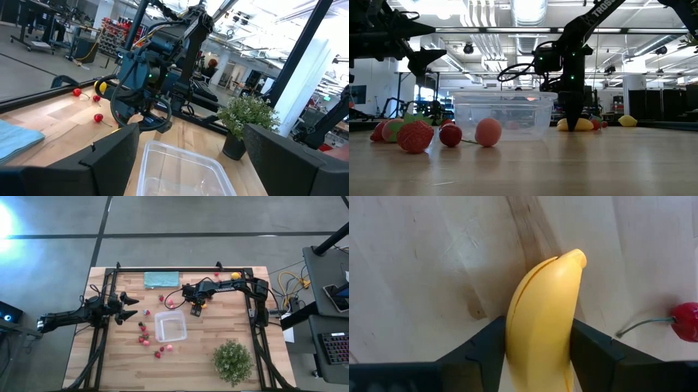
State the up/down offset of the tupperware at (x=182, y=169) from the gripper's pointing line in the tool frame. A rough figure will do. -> 23 cm down relative to the gripper axis.
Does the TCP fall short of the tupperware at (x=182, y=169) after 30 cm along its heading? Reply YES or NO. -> NO
